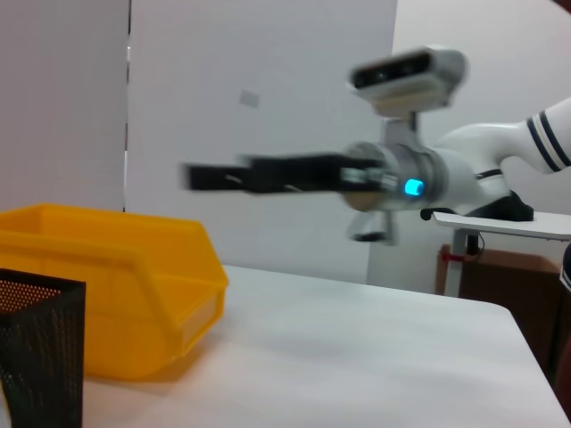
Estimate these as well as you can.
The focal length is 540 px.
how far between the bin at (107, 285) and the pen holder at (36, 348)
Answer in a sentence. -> A string stretched from the bin at (107, 285) to the pen holder at (36, 348) would measure 4.4 inches.
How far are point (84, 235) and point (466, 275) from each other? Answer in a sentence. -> Measured in 3D, the distance from point (84, 235) to point (466, 275) is 75.6 inches.
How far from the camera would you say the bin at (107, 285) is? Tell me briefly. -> The bin at (107, 285) sits 17.2 inches from the camera.
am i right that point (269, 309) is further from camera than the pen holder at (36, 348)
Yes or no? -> yes
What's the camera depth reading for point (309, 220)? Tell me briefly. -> The distance between the lens and point (309, 220) is 32.7 inches.
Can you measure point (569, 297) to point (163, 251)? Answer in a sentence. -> In the real scene, point (569, 297) and point (163, 251) are separated by 80.0 inches, point to point.
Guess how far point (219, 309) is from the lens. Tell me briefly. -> The camera is separated from point (219, 309) by 21.3 inches.
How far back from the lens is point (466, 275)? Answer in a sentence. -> The estimated depth of point (466, 275) from the camera is 87.3 inches.
